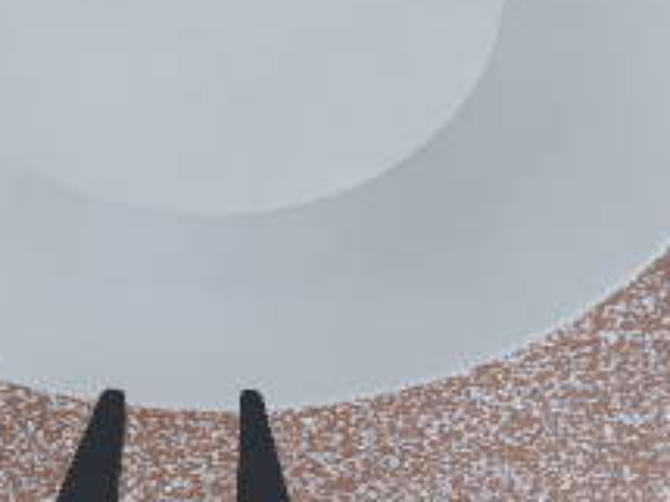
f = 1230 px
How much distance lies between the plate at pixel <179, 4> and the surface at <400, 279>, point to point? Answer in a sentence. It's about 6.7 centimetres.
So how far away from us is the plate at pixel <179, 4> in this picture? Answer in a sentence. That's 18.6 centimetres.
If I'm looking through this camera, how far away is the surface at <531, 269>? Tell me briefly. Estimated at 21.3 centimetres.
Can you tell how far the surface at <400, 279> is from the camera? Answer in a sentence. It's about 22.3 centimetres away.
